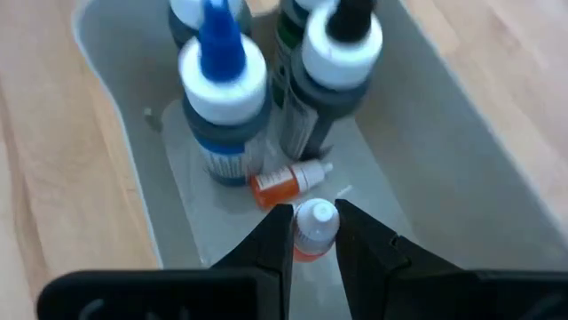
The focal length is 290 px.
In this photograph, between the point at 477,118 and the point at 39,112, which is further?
the point at 39,112

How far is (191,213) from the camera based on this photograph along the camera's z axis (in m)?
0.17

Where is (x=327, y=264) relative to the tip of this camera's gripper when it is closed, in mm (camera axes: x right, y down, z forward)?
(14, 42, 59)

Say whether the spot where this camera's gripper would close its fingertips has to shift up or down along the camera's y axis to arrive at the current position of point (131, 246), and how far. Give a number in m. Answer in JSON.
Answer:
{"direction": "down", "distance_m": 0.030}

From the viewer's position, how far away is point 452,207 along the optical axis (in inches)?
5.94

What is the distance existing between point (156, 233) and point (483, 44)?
0.28 metres

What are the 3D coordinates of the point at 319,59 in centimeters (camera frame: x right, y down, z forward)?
(1.1, -3.5, 9.8)

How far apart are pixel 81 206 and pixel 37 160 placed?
4.2 centimetres

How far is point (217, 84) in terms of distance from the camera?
0.09m

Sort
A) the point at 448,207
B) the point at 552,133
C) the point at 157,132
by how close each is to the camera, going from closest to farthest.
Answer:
the point at 448,207 → the point at 157,132 → the point at 552,133

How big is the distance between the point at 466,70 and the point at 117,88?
0.806ft

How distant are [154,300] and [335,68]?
0.09m

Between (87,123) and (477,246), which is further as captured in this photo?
(87,123)

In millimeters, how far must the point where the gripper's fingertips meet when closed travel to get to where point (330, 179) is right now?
78

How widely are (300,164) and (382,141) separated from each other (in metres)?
0.05

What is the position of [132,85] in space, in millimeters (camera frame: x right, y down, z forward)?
(-77, -38, 143)

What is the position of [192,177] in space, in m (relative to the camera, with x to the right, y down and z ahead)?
(-0.058, 0.010, 0.177)

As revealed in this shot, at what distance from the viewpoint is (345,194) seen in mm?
183

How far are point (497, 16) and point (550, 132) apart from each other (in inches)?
4.49

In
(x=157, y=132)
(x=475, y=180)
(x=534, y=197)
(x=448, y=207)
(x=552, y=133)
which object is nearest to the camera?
(x=534, y=197)

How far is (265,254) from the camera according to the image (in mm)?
65

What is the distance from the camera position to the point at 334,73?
3.97 inches

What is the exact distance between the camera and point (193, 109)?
104mm

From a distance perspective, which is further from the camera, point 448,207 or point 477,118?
point 448,207

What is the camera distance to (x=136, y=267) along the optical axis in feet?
0.52

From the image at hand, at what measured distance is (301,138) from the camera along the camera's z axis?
15.0 cm

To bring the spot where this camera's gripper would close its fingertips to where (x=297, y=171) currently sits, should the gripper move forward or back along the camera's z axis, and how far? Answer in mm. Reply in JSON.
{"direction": "forward", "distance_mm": 59}
